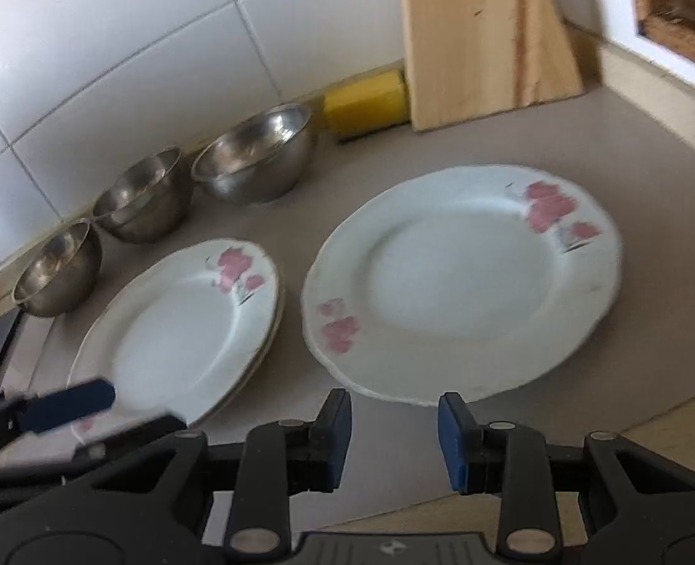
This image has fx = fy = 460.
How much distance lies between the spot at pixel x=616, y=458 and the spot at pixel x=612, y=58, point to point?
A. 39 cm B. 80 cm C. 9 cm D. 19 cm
A
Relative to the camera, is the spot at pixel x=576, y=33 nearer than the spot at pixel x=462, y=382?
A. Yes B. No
B
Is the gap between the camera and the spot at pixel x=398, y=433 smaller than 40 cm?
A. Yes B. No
A
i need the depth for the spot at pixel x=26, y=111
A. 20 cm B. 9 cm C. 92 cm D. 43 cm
D
